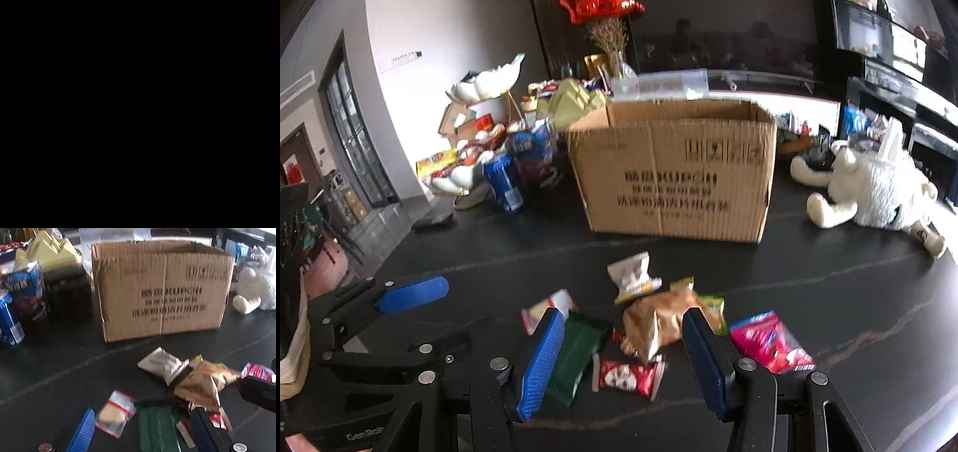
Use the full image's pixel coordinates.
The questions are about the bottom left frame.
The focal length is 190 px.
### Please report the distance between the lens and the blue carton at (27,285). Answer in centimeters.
Roughly 34.7cm.

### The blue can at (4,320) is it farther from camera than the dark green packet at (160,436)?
Yes.

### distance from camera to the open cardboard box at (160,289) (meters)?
Roughly 0.294m.

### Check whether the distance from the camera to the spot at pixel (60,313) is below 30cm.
No.

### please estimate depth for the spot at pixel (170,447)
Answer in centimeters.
Roughly 19.3cm.

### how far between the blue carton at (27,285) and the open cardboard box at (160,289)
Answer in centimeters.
Roughly 27.2cm.

